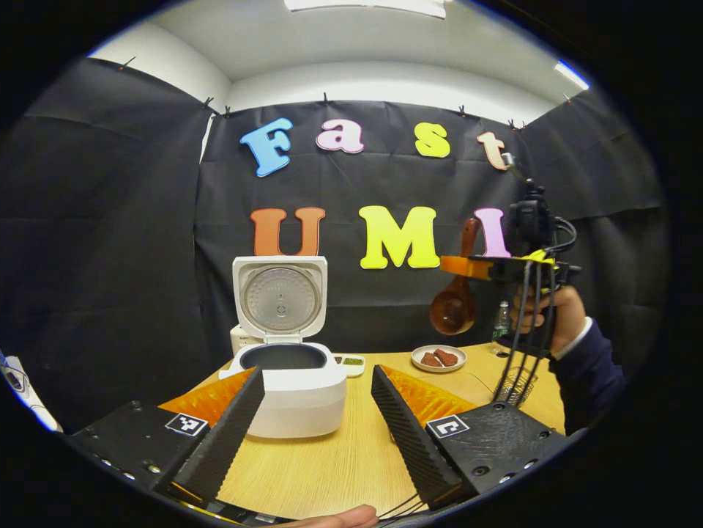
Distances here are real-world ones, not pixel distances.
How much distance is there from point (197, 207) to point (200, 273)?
330mm

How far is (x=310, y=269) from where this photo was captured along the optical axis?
1.765 feet

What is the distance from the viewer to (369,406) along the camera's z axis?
426 mm

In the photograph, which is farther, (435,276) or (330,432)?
(435,276)

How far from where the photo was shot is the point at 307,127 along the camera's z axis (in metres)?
0.915

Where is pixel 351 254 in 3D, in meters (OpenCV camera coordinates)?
(-0.001, -0.044, 0.910)

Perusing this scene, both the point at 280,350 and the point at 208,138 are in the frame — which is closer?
the point at 280,350

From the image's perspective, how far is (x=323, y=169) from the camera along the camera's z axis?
0.920 metres

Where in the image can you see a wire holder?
[523, 381]

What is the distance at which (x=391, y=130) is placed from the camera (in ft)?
2.987

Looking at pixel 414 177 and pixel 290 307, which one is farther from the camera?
pixel 414 177

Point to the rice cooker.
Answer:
[291, 381]

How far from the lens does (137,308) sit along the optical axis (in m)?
0.529

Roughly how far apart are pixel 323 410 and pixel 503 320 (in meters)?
0.654

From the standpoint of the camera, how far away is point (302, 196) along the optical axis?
0.915 meters

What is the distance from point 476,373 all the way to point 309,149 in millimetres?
1143

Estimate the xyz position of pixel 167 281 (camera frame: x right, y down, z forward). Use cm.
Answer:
(-67.9, 7.3, 66.8)

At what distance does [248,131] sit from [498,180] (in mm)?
1228

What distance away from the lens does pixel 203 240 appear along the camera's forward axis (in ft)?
2.723

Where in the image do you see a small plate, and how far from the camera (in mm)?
(439, 358), 664 mm
